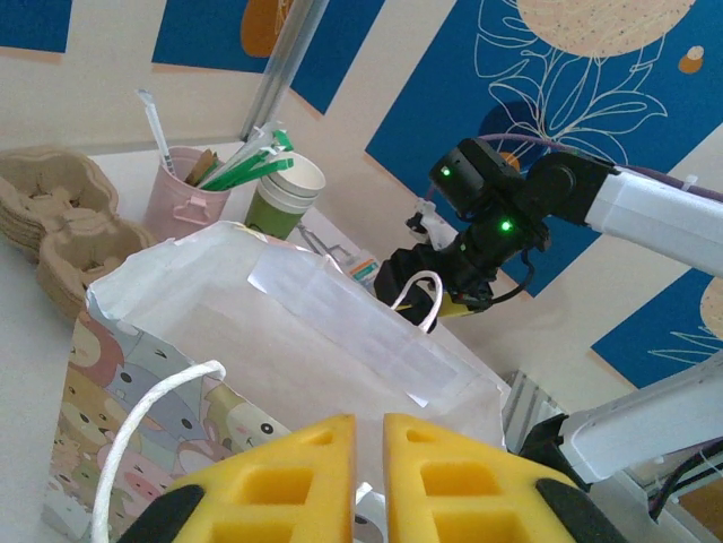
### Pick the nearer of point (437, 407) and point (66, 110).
Point (437, 407).

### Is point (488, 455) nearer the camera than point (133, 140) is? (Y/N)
Y.

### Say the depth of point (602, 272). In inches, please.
Around 28.2 in.

